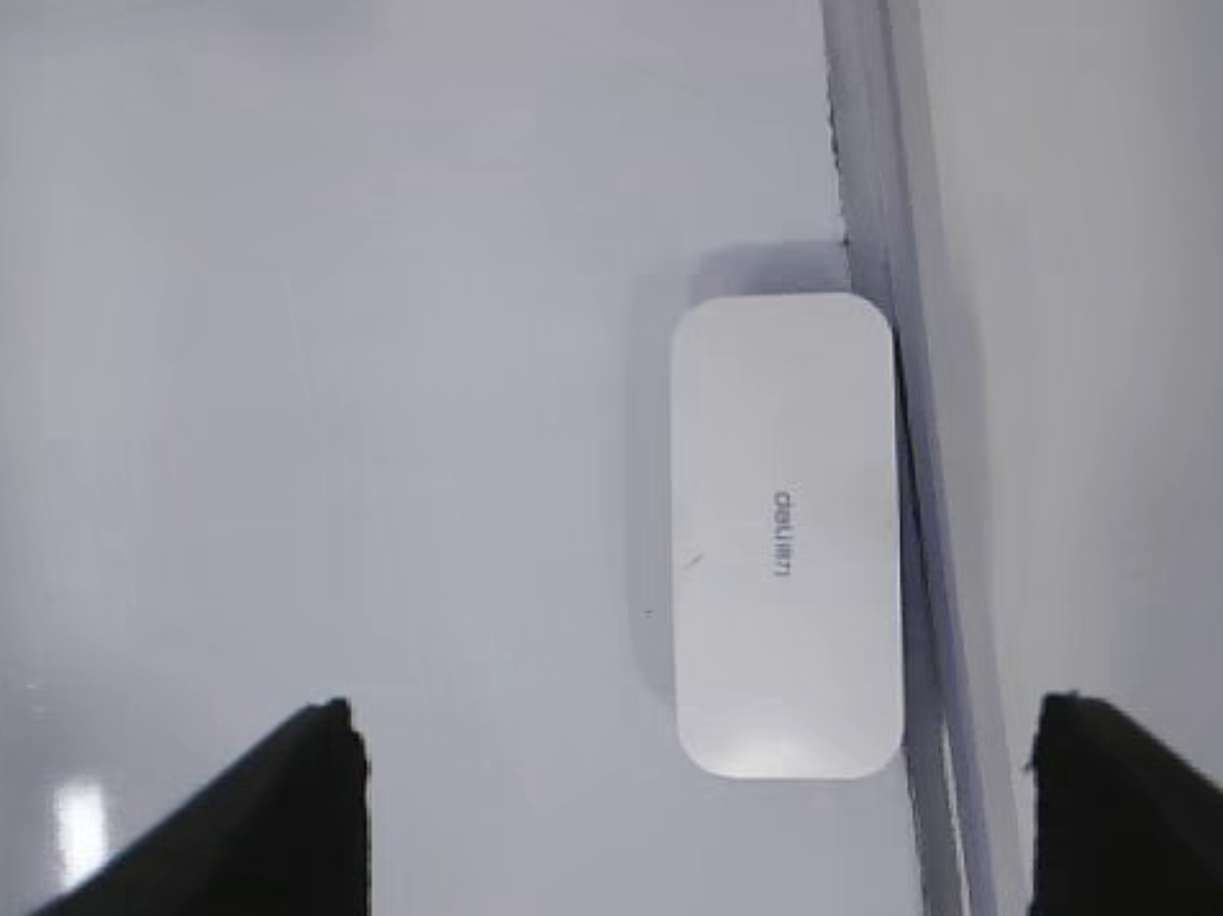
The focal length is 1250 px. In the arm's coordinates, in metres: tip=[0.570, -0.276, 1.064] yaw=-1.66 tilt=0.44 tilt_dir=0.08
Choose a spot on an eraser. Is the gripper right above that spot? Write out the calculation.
Eraser: at (783, 537)
Going straight down, the gripper lands at: (746, 613)
Gap right in the image ≈ 0.011 m
Gap up in the image ≈ 0.021 m
Image right, in the arm's axes = (cos(yaw), sin(yaw)) = (cos(-1.66), sin(-1.66)) = (-0.089, -0.996)
Image up, in the arm's axes = (-sin(yaw), cos(yaw)) = (0.996, -0.089)
Move = gap right * image right + gap up * image up = 0.011 * (-0.089, -0.996) + 0.021 * (0.996, -0.089) = (0.020, -0.013) m
Goal = tip + move = (0.570, -0.276) + (0.020, -0.013) = (0.590, -0.289) m
Length of the move = sqrt(0.020^2 + (-0.013)^2) = 0.024 m
Lined up (within 0.02 m)? 0.024 >= 0.02, so no
